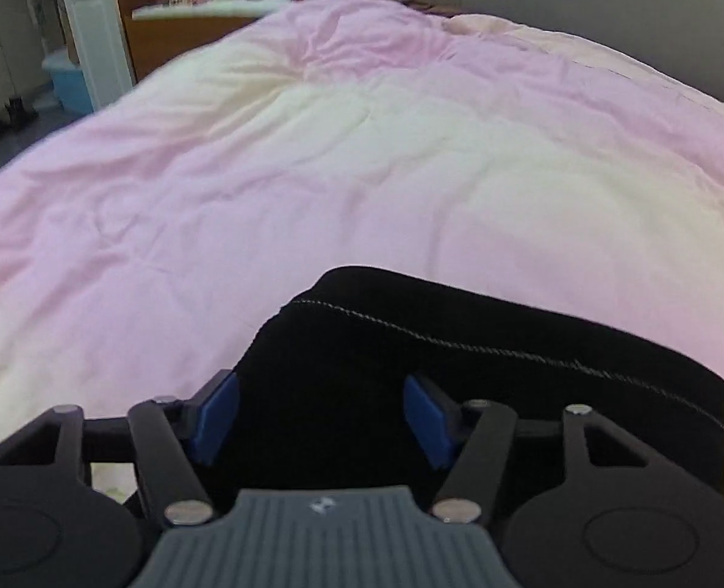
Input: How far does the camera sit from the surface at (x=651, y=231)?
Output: ~13.1 inches
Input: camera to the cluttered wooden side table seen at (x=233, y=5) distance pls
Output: ~40.2 inches
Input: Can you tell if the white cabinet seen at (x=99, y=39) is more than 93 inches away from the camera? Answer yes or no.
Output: No
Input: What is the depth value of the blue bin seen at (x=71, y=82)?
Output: ~66.4 inches
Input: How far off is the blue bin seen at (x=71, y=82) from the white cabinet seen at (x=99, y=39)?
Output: ~22.2 inches
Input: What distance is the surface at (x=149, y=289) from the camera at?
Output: ~11.4 inches
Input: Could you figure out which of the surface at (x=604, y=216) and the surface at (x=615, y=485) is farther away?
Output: The surface at (x=604, y=216)
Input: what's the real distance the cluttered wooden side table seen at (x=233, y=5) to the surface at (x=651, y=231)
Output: ~46.1 inches
